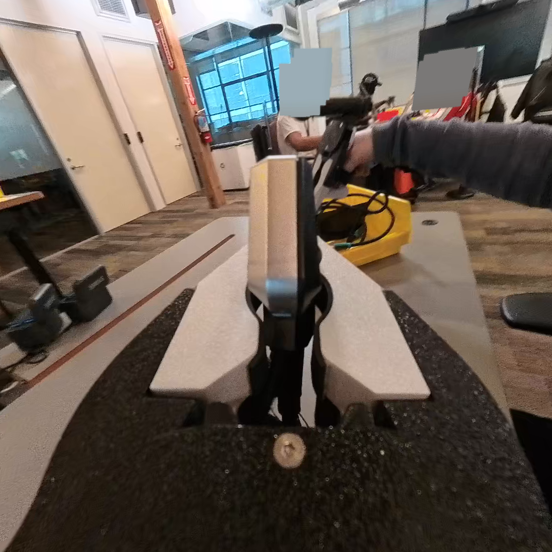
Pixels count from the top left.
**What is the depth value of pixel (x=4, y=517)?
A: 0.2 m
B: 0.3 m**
B

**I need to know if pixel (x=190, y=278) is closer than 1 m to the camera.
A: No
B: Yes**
B

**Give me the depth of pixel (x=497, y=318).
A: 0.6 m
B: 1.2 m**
B

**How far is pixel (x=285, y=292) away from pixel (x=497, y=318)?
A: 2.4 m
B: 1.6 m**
B

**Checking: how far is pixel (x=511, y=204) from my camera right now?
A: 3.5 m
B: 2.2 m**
B

